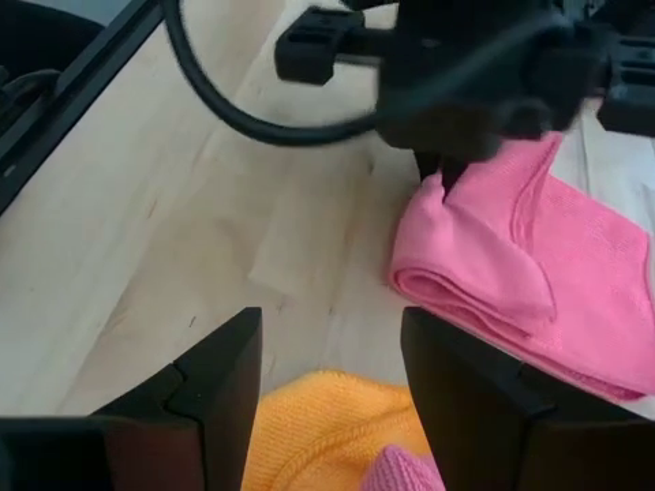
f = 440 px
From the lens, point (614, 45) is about 18.4 cm away.
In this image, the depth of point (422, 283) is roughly 23.9 cm.
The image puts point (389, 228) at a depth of 25.5 cm.
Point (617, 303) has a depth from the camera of 30.4 cm.
